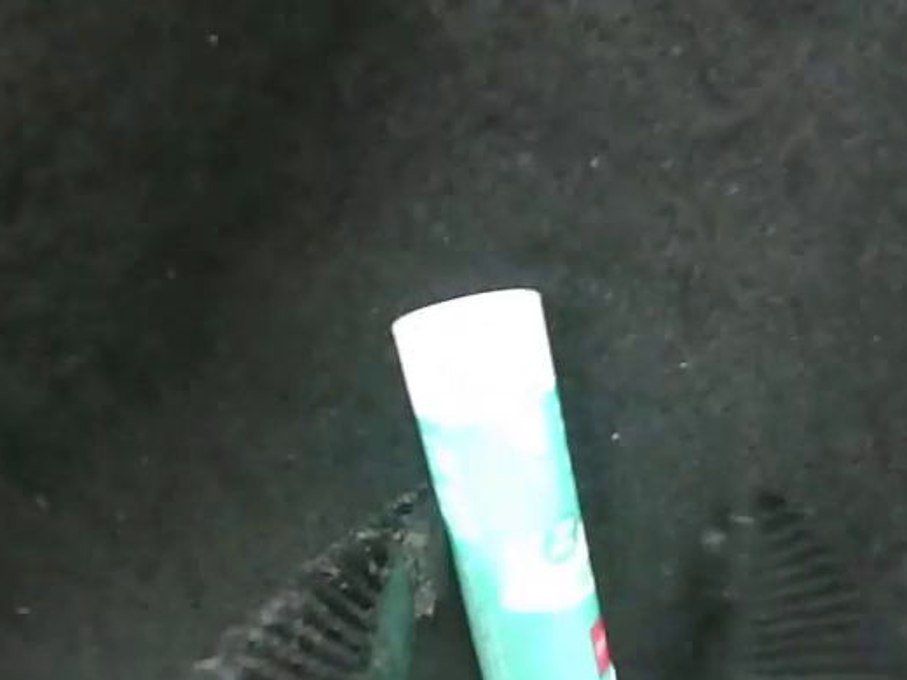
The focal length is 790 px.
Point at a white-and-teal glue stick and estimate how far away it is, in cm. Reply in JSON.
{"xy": [477, 356], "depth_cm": 11.1}
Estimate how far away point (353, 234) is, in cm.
11.9
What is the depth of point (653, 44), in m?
0.116
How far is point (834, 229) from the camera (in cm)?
12.5
